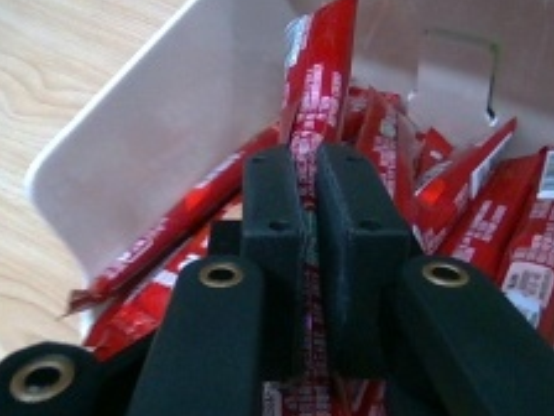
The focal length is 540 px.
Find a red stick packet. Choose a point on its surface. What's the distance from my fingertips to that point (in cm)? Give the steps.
Where the fingertips would meet: at (291, 199), depth ≈ 11.2 cm
Red stick packet: at (456, 179), depth ≈ 17.0 cm
Ahead = object depth − fingertip depth = 17.0 − 11.2 = 5.8 cm
Right of the fingertips ≈ 5.7 cm
Down from the fingertips ≈ -0.3 cm
Distance = √(ahead² + right² + down²) = √(5.8² + 5.7² + (-0.3)²) = 8.1 cm
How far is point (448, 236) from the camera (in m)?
0.163
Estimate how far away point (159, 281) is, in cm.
15.4
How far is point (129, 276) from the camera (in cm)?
15.5
